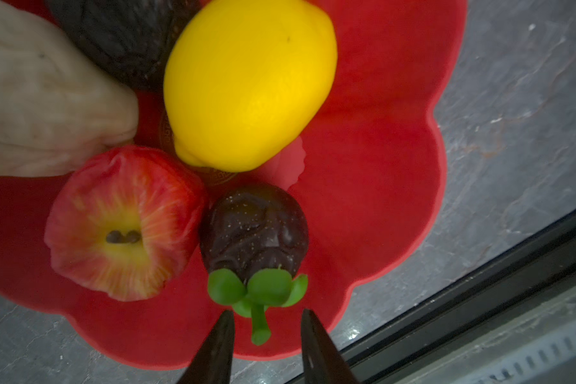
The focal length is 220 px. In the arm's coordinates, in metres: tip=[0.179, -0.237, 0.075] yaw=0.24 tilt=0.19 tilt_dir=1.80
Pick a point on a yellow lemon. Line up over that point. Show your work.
Yellow lemon: pixel (249, 84)
Going straight down, the gripper lands at: (266, 309)
Gap right in the image ≈ -0.007 m
Gap up in the image ≈ 0.090 m
Image right, in the arm's axes = (cos(yaw), sin(yaw)) = (cos(0.24), sin(0.24)) = (0.971, 0.238)
Image up, in the arm's axes = (-sin(yaw), cos(yaw)) = (-0.238, 0.971)
Move = gap right × image right + gap up × image up = -0.007 × (0.971, 0.238) + 0.090 × (-0.238, 0.971) = (-0.028, 0.086) m
New position = tip + move = (0.179, -0.237) + (-0.028, 0.086) = (0.151, -0.151) m
Length of the move = √((-0.028)² + 0.086²) = 0.090 m
Lined up already (within 0.02 m)? 0.090 ≥ 0.02, so no
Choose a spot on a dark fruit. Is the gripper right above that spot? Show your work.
Dark fruit: pixel (252, 234)
Going straight down, the gripper lands at: (266, 309)
Gap right in the image ≈ -0.006 m
Gap up in the image ≈ 0.032 m
Image right, in the arm's axes = (cos(yaw), sin(yaw)) = (cos(0.24), sin(0.24)) = (0.971, 0.238)
Image up, in the arm's axes = (-sin(yaw), cos(yaw)) = (-0.238, 0.971)
Move = gap right × image right + gap up × image up = -0.006 × (0.971, 0.238) + 0.032 × (-0.238, 0.971) = (-0.013, 0.030) m
New position = tip + move = (0.179, -0.237) + (-0.013, 0.030) = (0.166, -0.207) m
Length of the move = √((-0.013)² + 0.030²) = 0.033 m
Lined up (within 0.02 m)? 0.033 ≥ 0.02, so no
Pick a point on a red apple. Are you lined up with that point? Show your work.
Red apple: pixel (122, 223)
Going straight down, the gripper lands at: (266, 309)
Gap right in the image ≈ -0.060 m
Gap up in the image ≈ 0.040 m
Image right, in the arm's axes = (cos(yaw), sin(yaw)) = (cos(0.24), sin(0.24)) = (0.971, 0.238)
Image up, in the arm's axes = (-sin(yaw), cos(yaw)) = (-0.238, 0.971)
Move = gap right × image right + gap up × image up = -0.060 × (0.971, 0.238) + 0.040 × (-0.238, 0.971) = (-0.068, 0.025) m
New position = tip + move = (0.179, -0.237) + (-0.068, 0.025) = (0.111, -0.212) m
Length of the move = √((-0.068)² + 0.025²) = 0.072 m
Lined up (within 0.02 m)? 0.072 ≥ 0.02, so no
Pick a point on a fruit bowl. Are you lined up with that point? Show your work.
Fruit bowl: pixel (379, 167)
Going straight down, the gripper lands at: (266, 309)
Gap right in the image ≈ 0.062 m
Gap up in the image ≈ 0.057 m
Image right, in the arm's axes = (cos(yaw), sin(yaw)) = (cos(0.24), sin(0.24)) = (0.971, 0.238)
Image up, in the arm's axes = (-sin(yaw), cos(yaw)) = (-0.238, 0.971)
Move = gap right × image right + gap up × image up = 0.062 × (0.971, 0.238) + 0.057 × (-0.238, 0.971) = (0.047, 0.070) m
New position = tip + move = (0.179, -0.237) + (0.047, 0.070) = (0.226, -0.167) m
Length of the move = √(0.047² + 0.070²) = 0.084 m
Lined up (within 0.02 m)? 0.084 ≥ 0.02, so no
